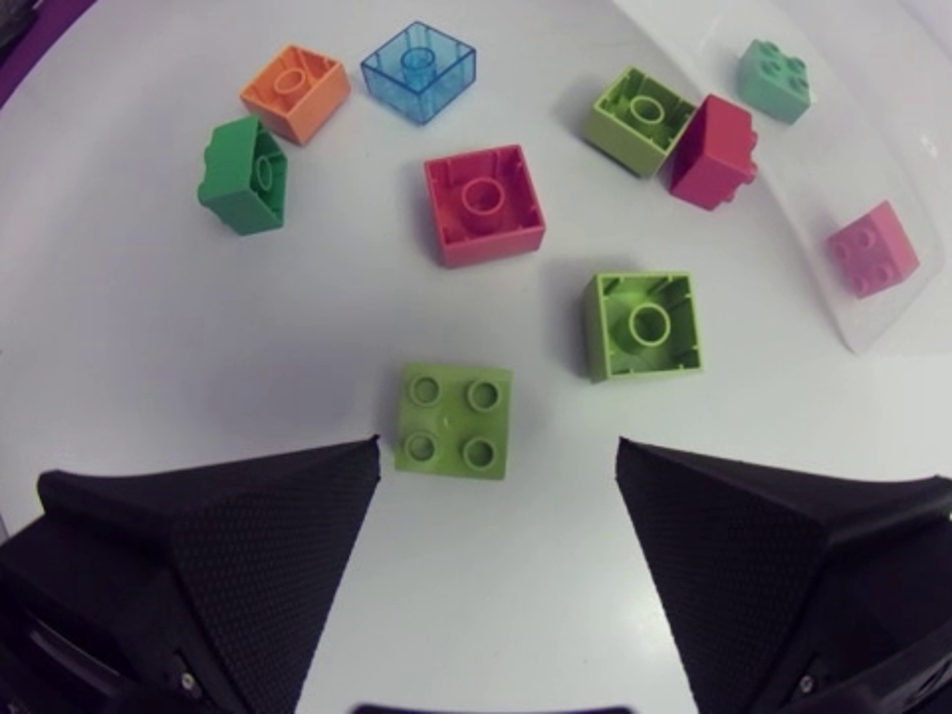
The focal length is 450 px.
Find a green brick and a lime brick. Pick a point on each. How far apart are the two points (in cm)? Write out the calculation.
Green brick: at (244, 173), depth ≈ 12.2 cm
Lime brick: at (457, 419), depth ≈ 12.5 cm
Difference in the image plane ≈ 10.3 cm
Depth difference = 12.5 − 12.2 = 0.3 cm
Straight-line distance = √(difference in the image plane² + depth difference²) = √(10.3² + 0.3²) = 10.3 cm
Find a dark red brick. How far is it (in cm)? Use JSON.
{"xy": [711, 151], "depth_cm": 13.2}
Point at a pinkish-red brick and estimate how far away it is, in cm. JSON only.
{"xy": [484, 203], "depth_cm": 14.2}
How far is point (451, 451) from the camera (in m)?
0.123
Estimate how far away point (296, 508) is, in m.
0.068
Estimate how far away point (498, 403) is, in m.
0.124
